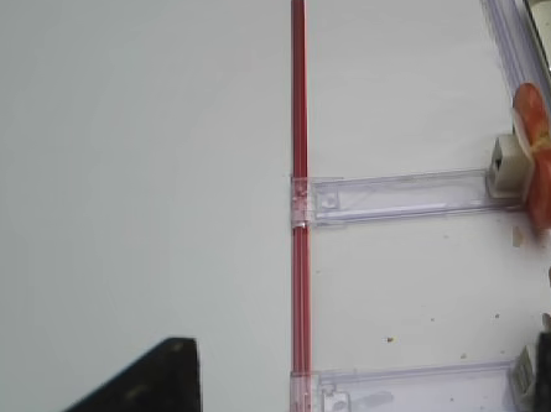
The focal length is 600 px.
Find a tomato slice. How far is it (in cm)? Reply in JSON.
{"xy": [544, 197], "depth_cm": 34.6}
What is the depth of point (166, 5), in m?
0.53
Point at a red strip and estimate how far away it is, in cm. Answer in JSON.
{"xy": [302, 324], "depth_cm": 36.0}
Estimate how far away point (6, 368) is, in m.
0.35
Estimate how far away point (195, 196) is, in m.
0.42
